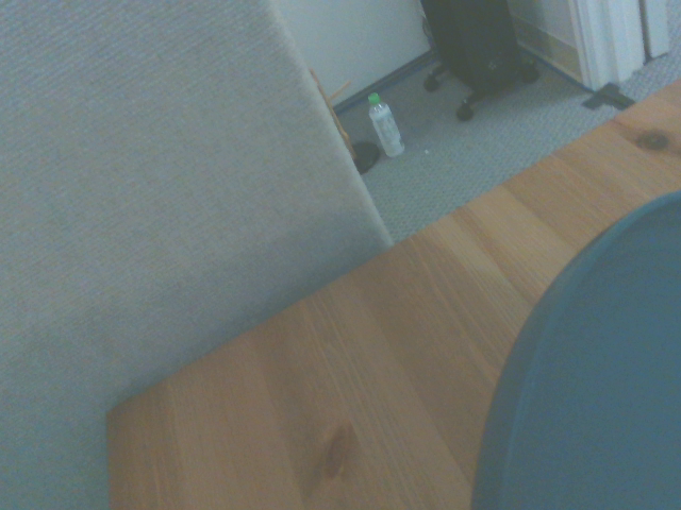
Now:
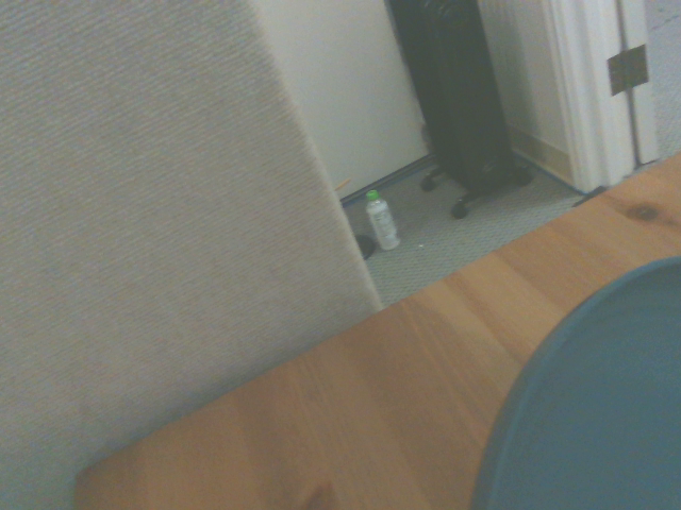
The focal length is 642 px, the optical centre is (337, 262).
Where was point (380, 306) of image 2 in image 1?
[389, 240]
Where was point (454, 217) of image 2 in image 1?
[460, 119]
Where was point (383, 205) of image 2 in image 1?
[385, 110]
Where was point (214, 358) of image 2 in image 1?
[225, 297]
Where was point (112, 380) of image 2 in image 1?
[126, 324]
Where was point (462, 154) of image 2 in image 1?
[467, 52]
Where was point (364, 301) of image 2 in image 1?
[371, 234]
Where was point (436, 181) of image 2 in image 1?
[440, 81]
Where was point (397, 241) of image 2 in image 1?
[402, 147]
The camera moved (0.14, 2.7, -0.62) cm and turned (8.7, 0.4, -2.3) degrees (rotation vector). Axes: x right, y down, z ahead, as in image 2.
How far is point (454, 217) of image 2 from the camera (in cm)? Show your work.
Match in image 1: (460, 119)
Lens distortion: small
Corrected for the turn = (460, 119) rotated by (-8.7, -0.4, 2.3) degrees = (456, 224)
Parallax in y = 224 - 217 = 7 px, too small to triangulate
Estimated depth: about 212.1 cm
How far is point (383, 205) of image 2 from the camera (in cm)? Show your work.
Match in image 1: (385, 110)
Lens distortion: small
Corrected for the turn = (385, 110) rotated by (-8.7, -0.4, 2.3) degrees = (383, 212)
Parallax in y = 212 - 205 = 7 px, too small to triangulate
Estimated depth: about 206.0 cm
